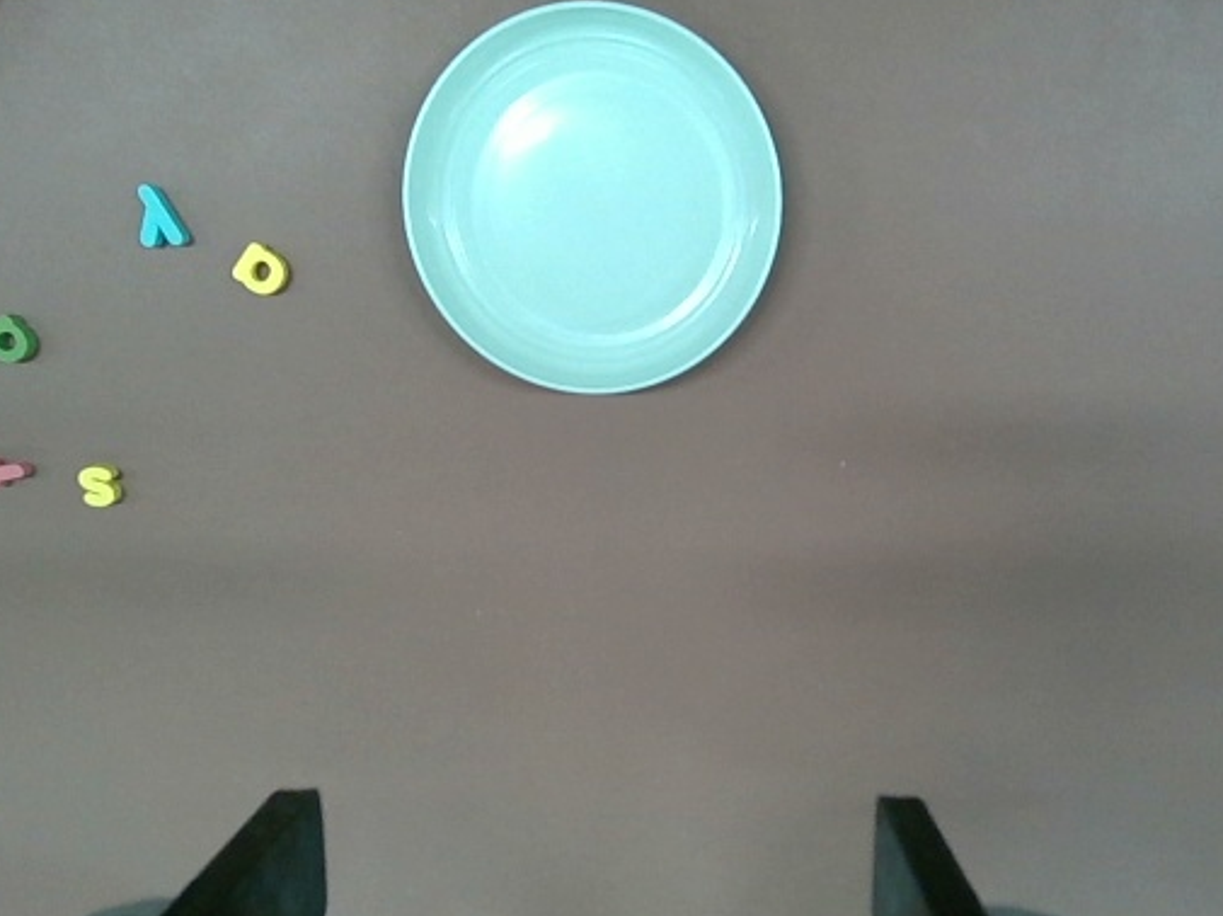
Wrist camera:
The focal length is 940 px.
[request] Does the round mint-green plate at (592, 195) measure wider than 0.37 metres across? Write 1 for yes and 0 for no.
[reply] 0
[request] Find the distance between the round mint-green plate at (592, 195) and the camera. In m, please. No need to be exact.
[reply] 0.51 metres.
